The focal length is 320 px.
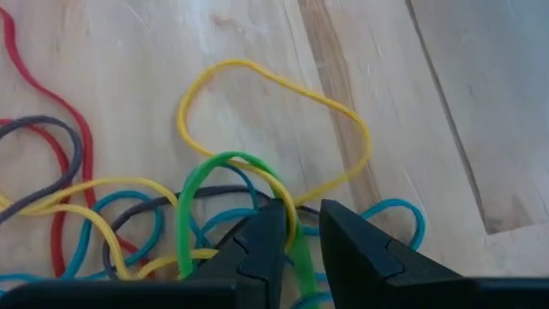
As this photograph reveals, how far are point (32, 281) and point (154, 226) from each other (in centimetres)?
4.8

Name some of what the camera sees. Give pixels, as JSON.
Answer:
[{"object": "green band", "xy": [185, 216]}]

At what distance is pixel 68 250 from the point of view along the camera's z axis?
0.114 m

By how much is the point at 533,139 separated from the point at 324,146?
3.14 inches

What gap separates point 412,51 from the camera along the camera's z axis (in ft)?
0.420

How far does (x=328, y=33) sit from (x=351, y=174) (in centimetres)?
5.8

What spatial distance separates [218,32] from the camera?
0.132m

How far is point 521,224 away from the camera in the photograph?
11.3 cm

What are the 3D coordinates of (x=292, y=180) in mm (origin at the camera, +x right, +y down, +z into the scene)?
(7, 10, 118)

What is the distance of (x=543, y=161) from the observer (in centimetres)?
11.8

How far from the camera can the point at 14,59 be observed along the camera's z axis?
12.9cm

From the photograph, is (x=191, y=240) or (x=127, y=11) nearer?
(x=191, y=240)

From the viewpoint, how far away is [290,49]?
12.9 centimetres

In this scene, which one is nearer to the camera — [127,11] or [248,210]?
[248,210]

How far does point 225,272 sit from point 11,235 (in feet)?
0.339

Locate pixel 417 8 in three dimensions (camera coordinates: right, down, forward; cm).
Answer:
(5.9, -6.0, 13.2)

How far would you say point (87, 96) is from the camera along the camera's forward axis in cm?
12.7
